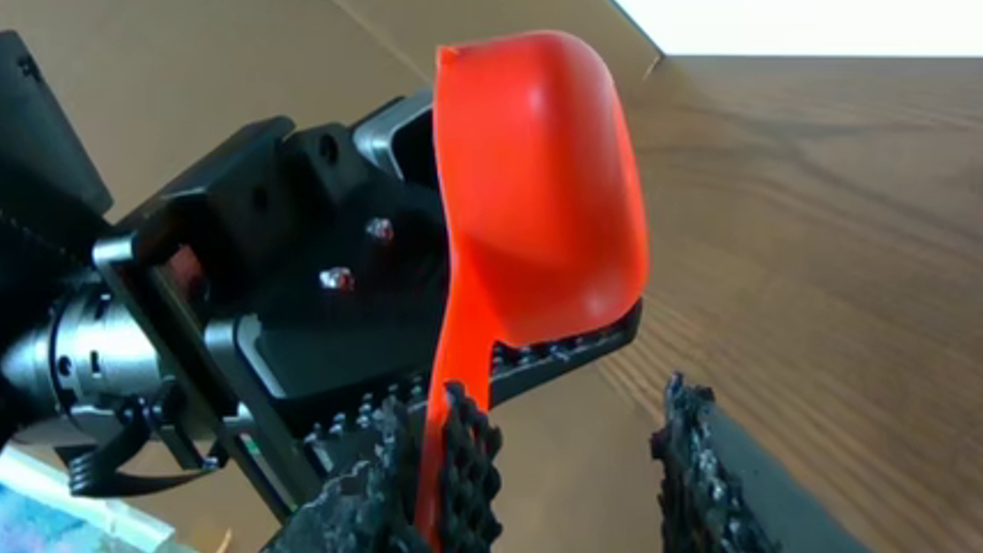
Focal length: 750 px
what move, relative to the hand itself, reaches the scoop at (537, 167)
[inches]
Right: 0.1 in; up: 0.9 in; forward: 1.8 in.
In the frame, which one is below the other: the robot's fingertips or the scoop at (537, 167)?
The robot's fingertips.
